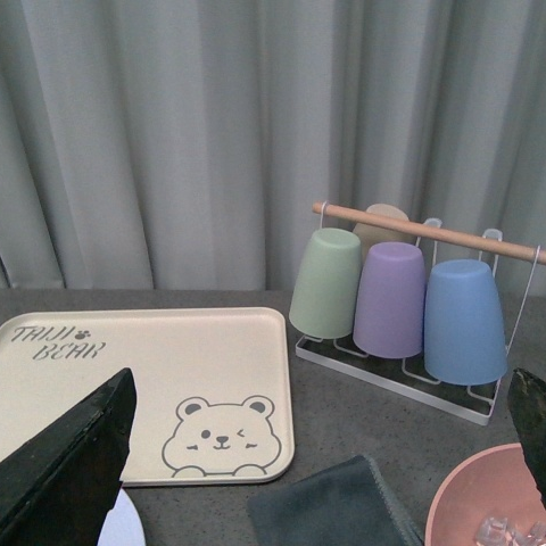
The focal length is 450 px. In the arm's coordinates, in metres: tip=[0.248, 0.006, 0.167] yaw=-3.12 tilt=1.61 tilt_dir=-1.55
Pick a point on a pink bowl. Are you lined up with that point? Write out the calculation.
Pink bowl: at (486, 501)
Where the gripper would land if it went straight down: below the image
Error right in the image ≈ 0.138 m
Error up in the image ≈ 0.136 m
Image right, in the arm's axes = (cos(yaw), sin(yaw)) = (cos(-3.12), sin(-3.12)) = (-1.000, -0.022)
Image up, in the arm's axes = (-sin(yaw), cos(yaw)) = (0.022, -1.000)
Move = error right · image right + error up · image up = 0.138 · (-1.000, -0.022) + 0.136 · (0.022, -1.000) = (-0.135, -0.139) m
Goal = tip + move = (0.248, 0.006) + (-0.135, -0.139) = (0.113, -0.133) m
Distance to move = √((-0.135)² + (-0.139)²) = 0.194 m
Lined up (within 0.02 m)? 0.194 ≥ 0.02, so no
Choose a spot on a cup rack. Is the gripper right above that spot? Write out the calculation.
Cup rack: at (398, 383)
Where the gripper would land if it went straight down: below the image
Error right in the image ≈ 0.120 m
Error up in the image ≈ 0.311 m
Image right, in the arm's axes = (cos(yaw), sin(yaw)) = (cos(-3.12), sin(-3.12)) = (-1.000, -0.022)
Image up, in the arm's axes = (-sin(yaw), cos(yaw)) = (0.022, -1.000)
Move = error right · image right + error up · image up = 0.120 · (-1.000, -0.022) + 0.311 · (0.022, -1.000) = (-0.113, -0.314) m
Goal = tip + move = (0.248, 0.006) + (-0.113, -0.314) = (0.135, -0.308) m
Distance to move = √((-0.113)² + (-0.314)²) = 0.334 m
Lined up (within 0.02 m)? 0.334 ≥ 0.02, so no
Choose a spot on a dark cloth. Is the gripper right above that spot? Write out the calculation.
Dark cloth: at (332, 505)
Where the gripper would land if it went straight down: below the image
Error right in the image ≈ 0.031 m
Error up in the image ≈ 0.165 m
Image right, in the arm's axes = (cos(yaw), sin(yaw)) = (cos(-3.12), sin(-3.12)) = (-1.000, -0.022)
Image up, in the arm's axes = (-sin(yaw), cos(yaw)) = (0.022, -1.000)
Move = error right · image right + error up · image up = 0.031 · (-1.000, -0.022) + 0.165 · (0.022, -1.000) = (-0.027, -0.166) m
Goal = tip + move = (0.248, 0.006) + (-0.027, -0.166) = (0.221, -0.160) m
Distance to move = √((-0.027)² + (-0.166)²) = 0.168 m
Lined up (within 0.02 m)? 0.168 ≥ 0.02, so no
